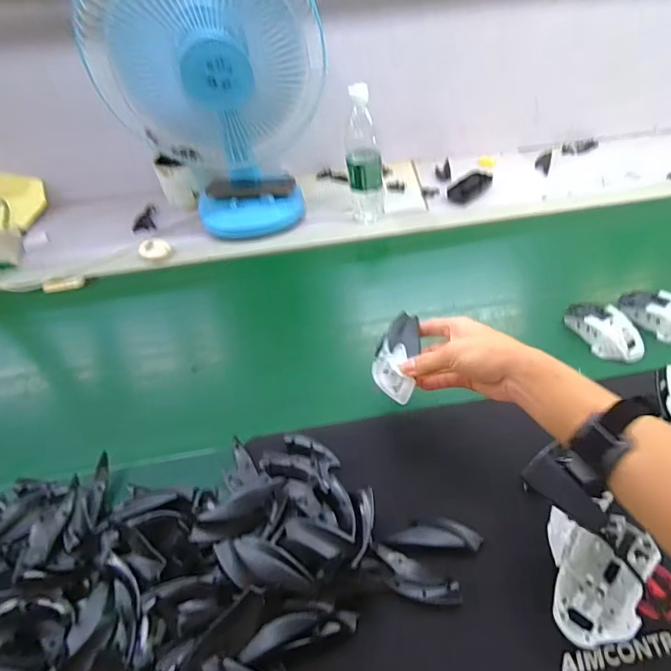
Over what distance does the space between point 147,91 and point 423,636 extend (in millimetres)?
799

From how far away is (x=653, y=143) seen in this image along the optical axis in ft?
3.274

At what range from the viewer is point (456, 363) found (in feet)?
1.309

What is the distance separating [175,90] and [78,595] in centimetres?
67.1

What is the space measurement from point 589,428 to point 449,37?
3.148 feet

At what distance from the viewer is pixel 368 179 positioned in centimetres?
82.3

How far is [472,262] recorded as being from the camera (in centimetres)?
143.9

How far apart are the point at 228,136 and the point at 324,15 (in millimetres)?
328

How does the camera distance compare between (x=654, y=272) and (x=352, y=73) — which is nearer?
(x=352, y=73)

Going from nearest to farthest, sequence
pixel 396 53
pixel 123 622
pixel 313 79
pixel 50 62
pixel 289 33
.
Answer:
pixel 123 622
pixel 289 33
pixel 313 79
pixel 50 62
pixel 396 53

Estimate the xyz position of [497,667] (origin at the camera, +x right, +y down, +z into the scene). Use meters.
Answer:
(0.148, 0.298, 0.385)

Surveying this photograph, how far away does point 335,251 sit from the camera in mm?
1322

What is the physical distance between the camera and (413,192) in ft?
3.069

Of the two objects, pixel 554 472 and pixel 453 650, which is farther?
pixel 453 650

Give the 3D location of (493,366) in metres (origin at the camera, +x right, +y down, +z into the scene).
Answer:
(0.142, 0.027, 0.381)

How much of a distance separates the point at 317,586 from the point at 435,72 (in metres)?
1.049

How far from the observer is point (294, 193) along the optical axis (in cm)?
90.9

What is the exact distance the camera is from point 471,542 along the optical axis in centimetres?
42.9

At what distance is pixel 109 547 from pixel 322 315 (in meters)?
0.978

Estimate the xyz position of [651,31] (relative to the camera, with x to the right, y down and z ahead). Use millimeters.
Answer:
(668, -638, 877)

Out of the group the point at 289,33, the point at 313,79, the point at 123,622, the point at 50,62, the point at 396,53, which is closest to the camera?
the point at 123,622

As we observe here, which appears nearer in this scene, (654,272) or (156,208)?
(156,208)

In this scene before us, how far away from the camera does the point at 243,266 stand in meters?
1.311
